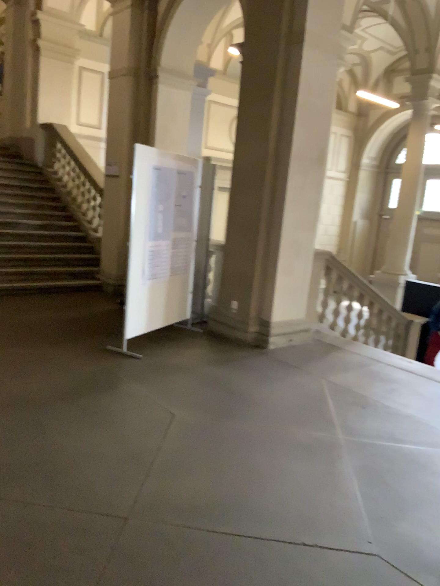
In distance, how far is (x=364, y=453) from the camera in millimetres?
3131

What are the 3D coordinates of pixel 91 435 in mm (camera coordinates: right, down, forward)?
(-799, 889, 3039)

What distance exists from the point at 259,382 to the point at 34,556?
8.19ft

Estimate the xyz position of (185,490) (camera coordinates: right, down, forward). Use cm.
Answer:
(-18, 104, 256)

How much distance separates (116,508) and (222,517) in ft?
1.67

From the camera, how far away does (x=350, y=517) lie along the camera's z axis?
8.09 ft

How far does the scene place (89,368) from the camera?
13.7ft

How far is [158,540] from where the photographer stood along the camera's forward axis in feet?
7.11

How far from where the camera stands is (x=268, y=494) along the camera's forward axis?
2596 mm

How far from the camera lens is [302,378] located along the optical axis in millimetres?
4438

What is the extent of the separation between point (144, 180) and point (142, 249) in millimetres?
632

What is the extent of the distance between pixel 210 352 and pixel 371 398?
5.42 ft

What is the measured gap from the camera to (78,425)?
10.3 feet

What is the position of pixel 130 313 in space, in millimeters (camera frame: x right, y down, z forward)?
(-869, 215, 4727)

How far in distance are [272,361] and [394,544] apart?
2.61m

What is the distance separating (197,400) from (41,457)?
130cm

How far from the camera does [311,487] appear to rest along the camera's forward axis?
2.69 m

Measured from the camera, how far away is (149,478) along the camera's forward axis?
2641 mm
